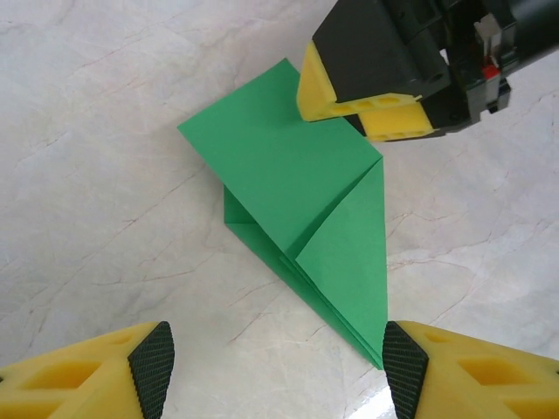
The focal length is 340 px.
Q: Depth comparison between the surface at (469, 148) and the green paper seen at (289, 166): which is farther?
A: surface at (469, 148)
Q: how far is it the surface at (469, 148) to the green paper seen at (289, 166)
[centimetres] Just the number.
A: 17.0
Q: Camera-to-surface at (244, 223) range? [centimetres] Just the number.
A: 23.2
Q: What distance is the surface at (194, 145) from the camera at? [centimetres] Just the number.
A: 21.5
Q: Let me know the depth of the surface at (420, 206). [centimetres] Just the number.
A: 25.9
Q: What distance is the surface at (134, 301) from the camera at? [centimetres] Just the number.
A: 20.7
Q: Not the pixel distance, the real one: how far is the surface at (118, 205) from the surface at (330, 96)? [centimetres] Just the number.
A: 15.2
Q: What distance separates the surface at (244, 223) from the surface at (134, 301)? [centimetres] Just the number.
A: 8.4
